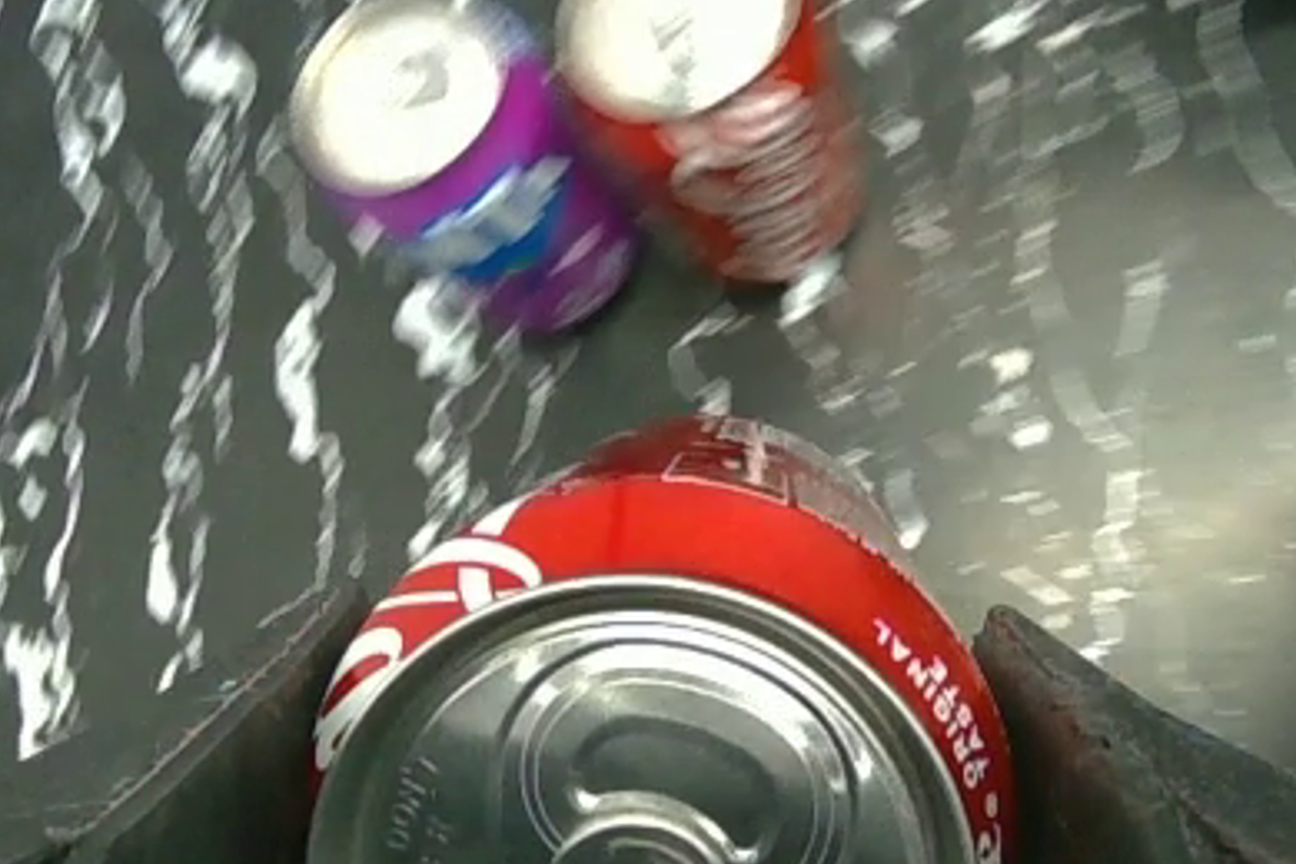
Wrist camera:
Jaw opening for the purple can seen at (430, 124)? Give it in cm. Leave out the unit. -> 6.0
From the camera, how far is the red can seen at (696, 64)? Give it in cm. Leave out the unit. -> 30.3
